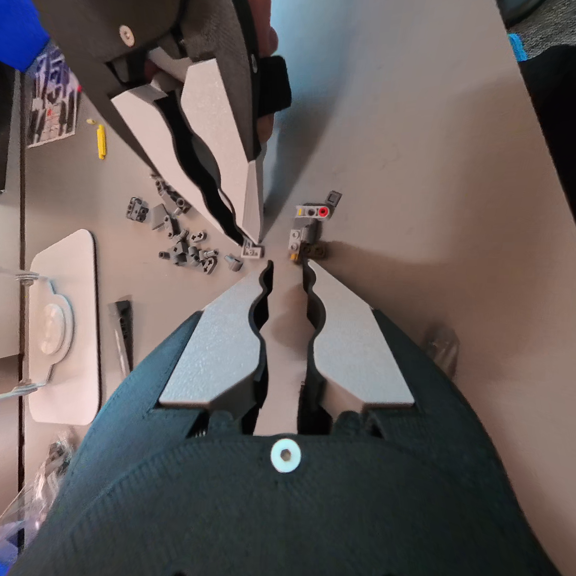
Question: the spot at <544, 330> vs the spot at <227, 217>, which is further away
Reply in plain English.
Answer: That would be the spot at <227, 217>.

Question: Camera-to-spot at <63, 98> range? Reply in plain English.
Answer: 34.6 cm, roughly.

Question: Please tell me the depth of the spot at <190, 173> as seen from the camera. Reply in plain English.
Answer: The spot at <190, 173> sits about 14.1 cm away.

Question: Please identify which of the spot at <189, 271> and the spot at <509, 160> is nearest the camera. Reply in plain English.
Answer: The closer one is the spot at <509, 160>.

Question: What's the depth to the spot at <524, 342>? Reply in plain English.
Answer: Close to 11.3 cm.

Question: Taking depth into account, what's the distance between the spot at <63, 98> and the spot at <509, 160>? Reply in plain English.
Answer: Looks like 53.0 cm.

